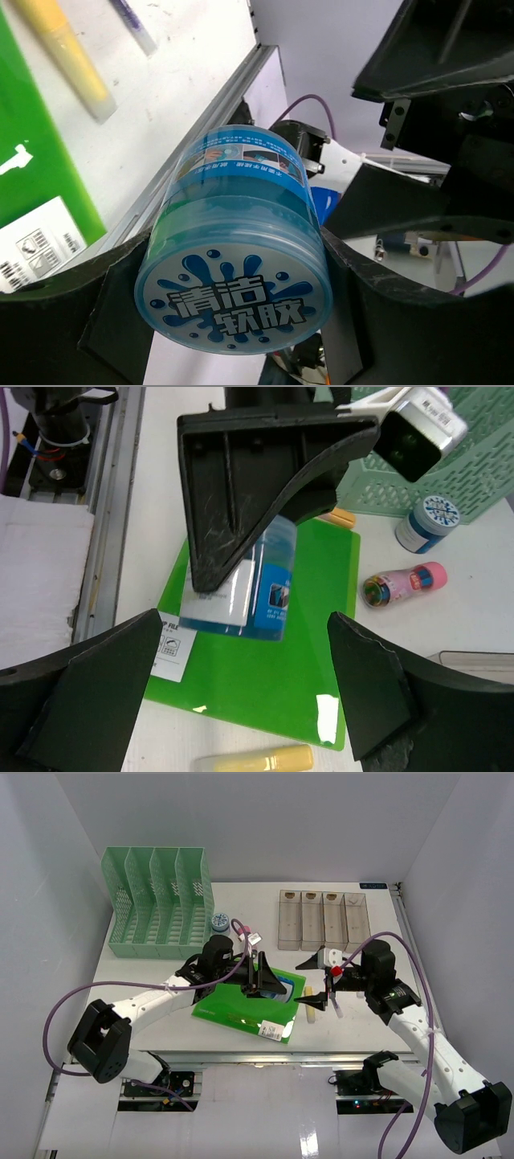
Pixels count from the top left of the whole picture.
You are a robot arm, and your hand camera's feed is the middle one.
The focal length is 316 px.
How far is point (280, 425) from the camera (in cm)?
15.1
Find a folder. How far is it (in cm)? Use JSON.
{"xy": [265, 675], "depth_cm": 36.4}
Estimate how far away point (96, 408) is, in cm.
51.1
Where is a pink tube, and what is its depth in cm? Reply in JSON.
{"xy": [402, 584], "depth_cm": 41.6}
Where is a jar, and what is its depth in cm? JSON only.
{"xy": [257, 588], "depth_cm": 16.7}
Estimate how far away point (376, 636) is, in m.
0.113
